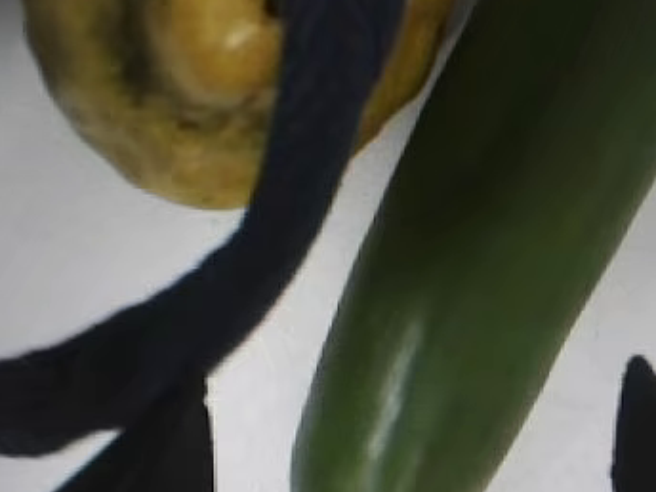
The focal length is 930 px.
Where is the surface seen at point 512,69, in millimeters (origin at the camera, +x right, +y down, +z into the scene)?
(31, -29, 154)

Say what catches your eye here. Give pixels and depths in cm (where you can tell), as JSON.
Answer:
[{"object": "cucumber", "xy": [550, 187], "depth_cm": 15.4}, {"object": "pear", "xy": [189, 35]}]

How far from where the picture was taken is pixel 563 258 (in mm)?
159

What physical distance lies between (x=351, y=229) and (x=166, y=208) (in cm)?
4.2

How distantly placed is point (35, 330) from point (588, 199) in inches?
5.37

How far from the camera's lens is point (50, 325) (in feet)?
0.743

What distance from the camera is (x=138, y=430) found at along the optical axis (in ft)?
0.344

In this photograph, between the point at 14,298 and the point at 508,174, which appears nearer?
the point at 508,174

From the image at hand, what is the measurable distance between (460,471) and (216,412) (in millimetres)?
71

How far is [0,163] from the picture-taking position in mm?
221

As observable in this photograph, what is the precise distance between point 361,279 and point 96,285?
0.076 m

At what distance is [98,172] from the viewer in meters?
0.215

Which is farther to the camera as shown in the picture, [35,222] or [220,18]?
[35,222]

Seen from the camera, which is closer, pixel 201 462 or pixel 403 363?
pixel 201 462

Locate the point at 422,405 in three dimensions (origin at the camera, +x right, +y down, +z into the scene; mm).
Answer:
(17, 28, 166)

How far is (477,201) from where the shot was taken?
0.515ft

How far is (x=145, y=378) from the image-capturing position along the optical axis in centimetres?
11.9

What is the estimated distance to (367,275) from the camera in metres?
0.172
